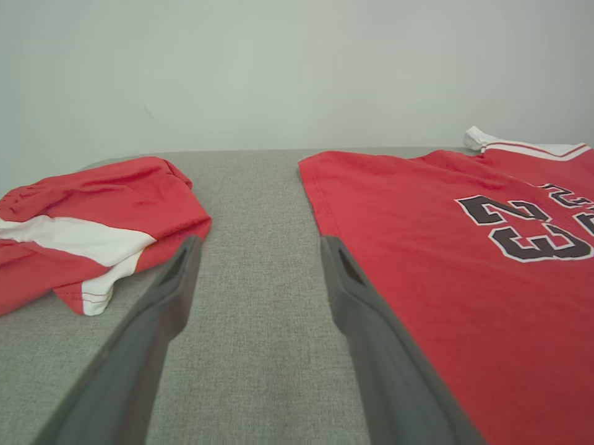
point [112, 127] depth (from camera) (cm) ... 55
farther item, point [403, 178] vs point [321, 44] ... point [321, 44]
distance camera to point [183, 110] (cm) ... 55
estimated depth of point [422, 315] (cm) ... 21
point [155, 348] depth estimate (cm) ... 7
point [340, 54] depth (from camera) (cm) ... 53
